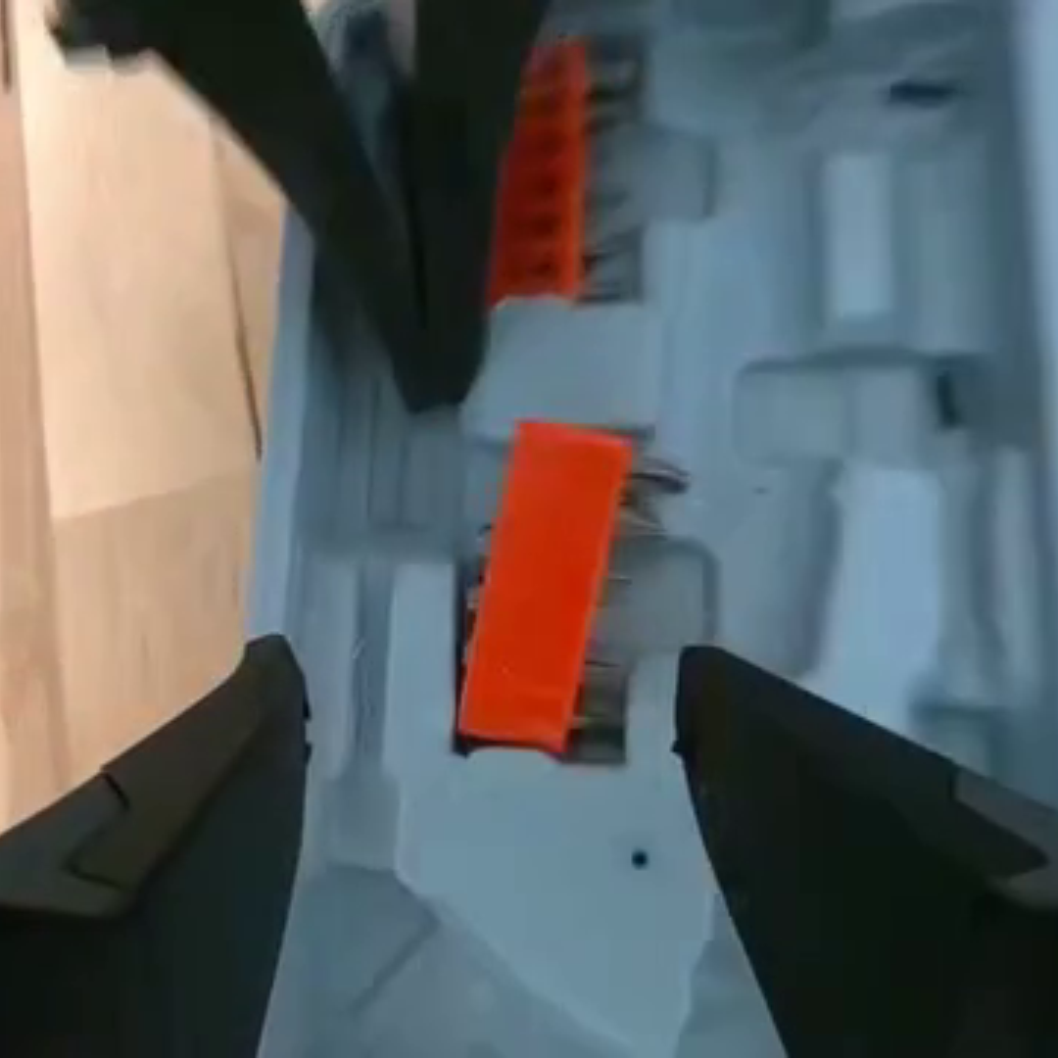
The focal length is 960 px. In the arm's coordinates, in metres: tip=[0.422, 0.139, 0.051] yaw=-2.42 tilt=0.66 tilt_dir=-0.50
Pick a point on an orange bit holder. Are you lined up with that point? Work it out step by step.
Orange bit holder: at (568, 471)
Where the gripper would land, going straight down: (544, 715)
Gap right in the picture ≈ 0.005 m
Gap up in the picture ≈ 0.036 m
Picture right, in the arm's axes = (cos(yaw), sin(yaw)) = (cos(-2.42), sin(-2.42)) = (-0.751, -0.661)
Picture up, in the arm's axes = (-sin(yaw), cos(yaw)) = (0.661, -0.751)
Move = gap right × picture right + gap up × picture up = 0.005 × (-0.751, -0.661) + 0.036 × (0.661, -0.751) = (0.020, -0.030) m
Target = tip + move = (0.422, 0.139) + (0.020, -0.030) = (0.442, 0.109) m
Length of the move = √(0.020² + (-0.030)²) = 0.036 m
Lined up (within 0.02 m)? 0.036 ≥ 0.02, so no
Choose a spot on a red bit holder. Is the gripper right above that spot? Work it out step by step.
Red bit holder: at (548, 157)
Where the gripper would land, going straight down: (544, 715)
Gap right in the picture ≈ 0.004 m
Gap up in the picture ≈ 0.091 m
Picture right, in the arm's axes = (cos(yaw), sin(yaw)) = (cos(-2.42), sin(-2.42)) = (-0.751, -0.661)
Picture up, in the arm's axes = (-sin(yaw), cos(yaw)) = (0.661, -0.751)
Move = gap right × picture right + gap up × picture up = 0.004 × (-0.751, -0.661) + 0.091 × (0.661, -0.751) = (0.057, -0.071) m
Target = tip + move = (0.422, 0.139) + (0.057, -0.071) = (0.479, 0.068) m
Length of the move = √(0.057² + (-0.071)²) = 0.091 m
Lined up (within 0.02 m)? 0.091 ≥ 0.02, so no
